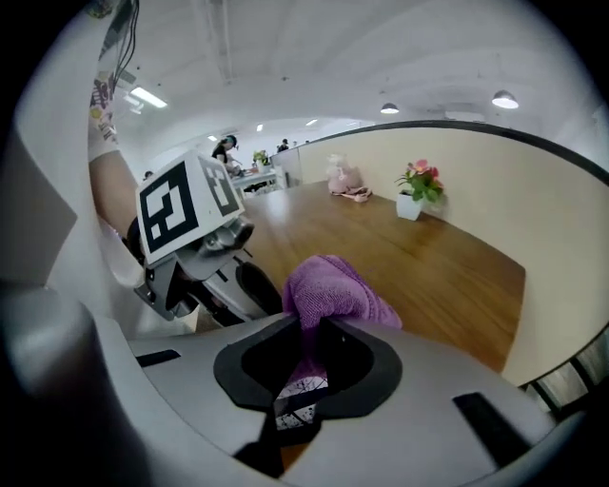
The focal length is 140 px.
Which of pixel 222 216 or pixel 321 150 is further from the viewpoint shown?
pixel 321 150

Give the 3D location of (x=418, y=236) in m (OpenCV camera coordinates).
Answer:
(0.241, -0.011, 0.281)

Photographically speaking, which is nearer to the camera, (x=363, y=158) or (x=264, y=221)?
(x=264, y=221)

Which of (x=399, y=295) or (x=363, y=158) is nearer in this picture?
(x=399, y=295)

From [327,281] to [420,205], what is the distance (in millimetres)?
352

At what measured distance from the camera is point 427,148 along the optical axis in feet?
0.962

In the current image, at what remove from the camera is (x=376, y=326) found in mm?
78

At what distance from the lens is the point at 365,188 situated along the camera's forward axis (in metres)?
0.576

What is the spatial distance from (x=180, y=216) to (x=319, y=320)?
0.107 meters

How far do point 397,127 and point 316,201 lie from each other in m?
0.391

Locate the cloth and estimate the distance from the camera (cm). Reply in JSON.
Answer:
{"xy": [328, 290], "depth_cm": 9.5}

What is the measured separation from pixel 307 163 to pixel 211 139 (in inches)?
203.98

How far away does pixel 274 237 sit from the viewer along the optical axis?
0.350 meters

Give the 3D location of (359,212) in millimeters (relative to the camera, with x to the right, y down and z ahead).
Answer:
(144, -87, 417)

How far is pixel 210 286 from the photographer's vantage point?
8.5 cm

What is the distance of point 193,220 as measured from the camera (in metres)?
0.069

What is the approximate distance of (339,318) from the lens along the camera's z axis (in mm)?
87

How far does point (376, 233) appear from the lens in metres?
0.312
